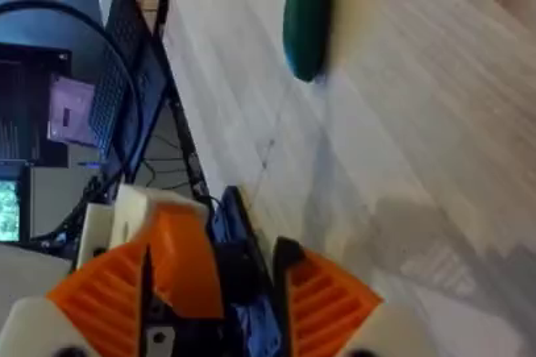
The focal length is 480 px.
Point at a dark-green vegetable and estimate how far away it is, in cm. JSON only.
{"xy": [307, 32], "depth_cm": 36.1}
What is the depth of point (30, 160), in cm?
212.5
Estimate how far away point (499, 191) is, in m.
0.232
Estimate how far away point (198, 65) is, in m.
0.667
